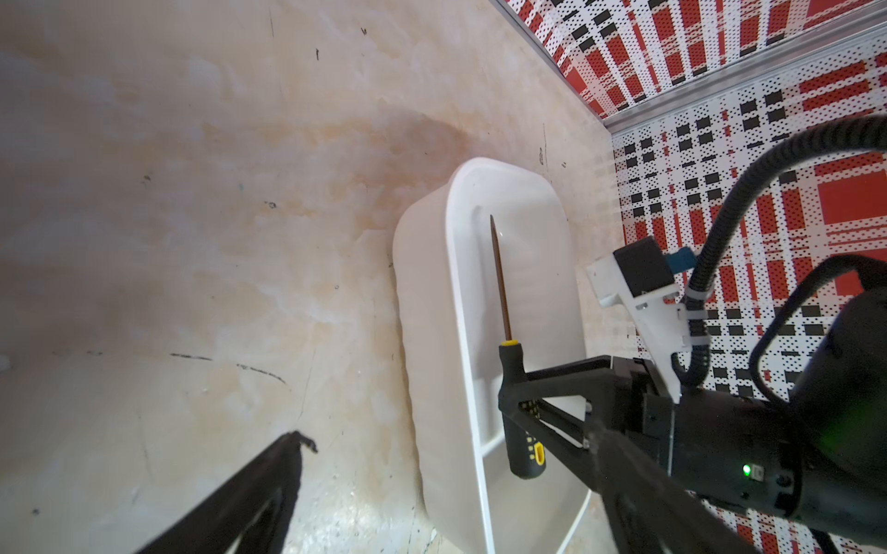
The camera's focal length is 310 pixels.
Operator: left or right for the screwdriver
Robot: right
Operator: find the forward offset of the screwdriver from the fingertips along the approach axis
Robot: 0.081 meters
